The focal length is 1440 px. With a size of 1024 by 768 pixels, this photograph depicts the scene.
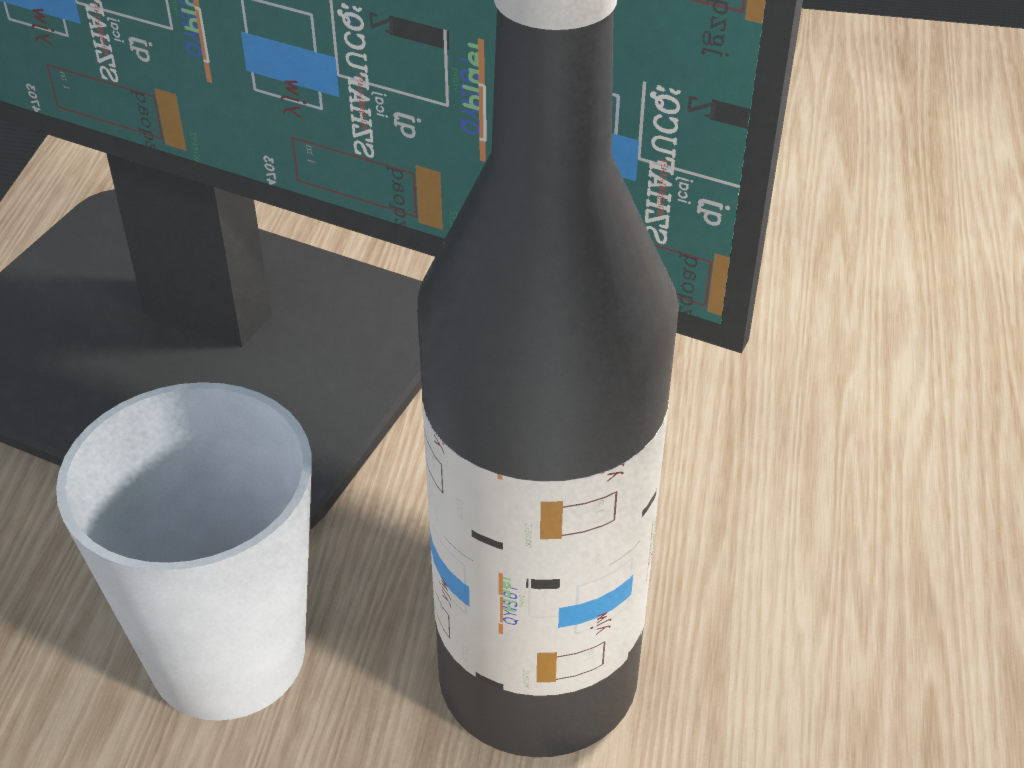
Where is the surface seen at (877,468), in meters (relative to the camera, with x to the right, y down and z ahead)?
(0.158, 0.037, 0.624)

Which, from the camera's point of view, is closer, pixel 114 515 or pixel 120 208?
pixel 114 515

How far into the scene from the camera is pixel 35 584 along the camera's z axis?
0.579m

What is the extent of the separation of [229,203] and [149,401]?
13.7 cm

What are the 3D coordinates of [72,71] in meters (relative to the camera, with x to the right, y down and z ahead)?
(-0.176, -0.125, 0.577)

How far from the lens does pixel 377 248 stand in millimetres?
731

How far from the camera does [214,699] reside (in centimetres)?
52.1

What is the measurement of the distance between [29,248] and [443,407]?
37.6 cm

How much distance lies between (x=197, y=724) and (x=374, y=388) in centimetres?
17.5

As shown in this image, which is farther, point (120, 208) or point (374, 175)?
point (120, 208)

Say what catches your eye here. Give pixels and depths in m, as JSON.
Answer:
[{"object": "cup", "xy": [189, 507], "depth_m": 0.540}]

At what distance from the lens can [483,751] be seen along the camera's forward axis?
0.525m

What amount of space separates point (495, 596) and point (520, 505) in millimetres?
48

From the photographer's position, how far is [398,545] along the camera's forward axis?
0.593 metres

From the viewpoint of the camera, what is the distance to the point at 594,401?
398 millimetres

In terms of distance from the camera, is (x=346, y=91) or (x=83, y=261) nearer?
(x=346, y=91)

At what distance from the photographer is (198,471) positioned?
53.2cm

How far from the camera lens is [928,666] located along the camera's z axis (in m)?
0.551
